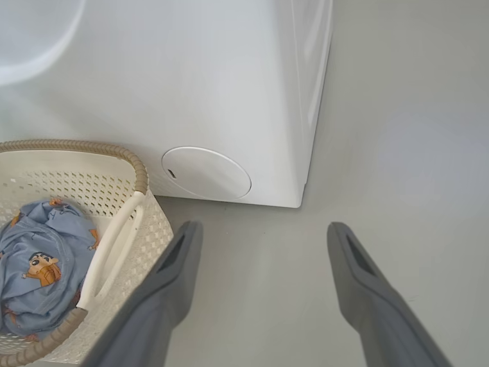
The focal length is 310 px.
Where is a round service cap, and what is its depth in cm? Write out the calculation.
Location: (206, 173)
Edge pixels: (162, 157), (249, 190)
Span in the image = √((249 − 162)² + (190 − 157)²) = 93 px
Actual span ≈ 10.8 cm
Distance from the camera = focal length × actual span ÷ span in the image = 310 × 10.8 ÷ 93 = 36.0 cm
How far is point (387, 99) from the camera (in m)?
0.483
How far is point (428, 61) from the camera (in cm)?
51.2
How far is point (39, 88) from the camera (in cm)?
29.7
